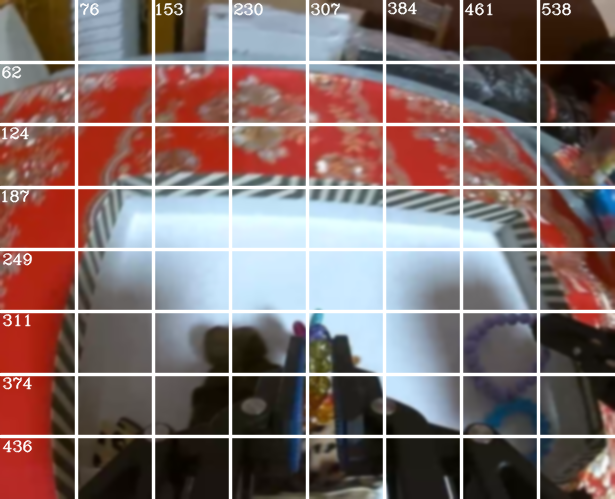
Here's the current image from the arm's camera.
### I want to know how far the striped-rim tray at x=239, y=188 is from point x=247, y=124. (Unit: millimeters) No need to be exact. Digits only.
131

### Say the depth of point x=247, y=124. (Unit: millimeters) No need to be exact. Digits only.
296

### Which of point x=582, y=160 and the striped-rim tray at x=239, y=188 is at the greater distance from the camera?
point x=582, y=160

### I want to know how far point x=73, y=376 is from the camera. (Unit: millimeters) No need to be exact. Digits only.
112

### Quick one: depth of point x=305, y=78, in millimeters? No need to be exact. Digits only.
386

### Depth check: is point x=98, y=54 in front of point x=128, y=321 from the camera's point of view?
No

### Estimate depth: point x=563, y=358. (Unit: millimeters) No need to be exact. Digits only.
178

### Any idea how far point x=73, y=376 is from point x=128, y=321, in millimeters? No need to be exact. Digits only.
50

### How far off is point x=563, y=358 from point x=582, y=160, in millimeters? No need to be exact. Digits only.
461

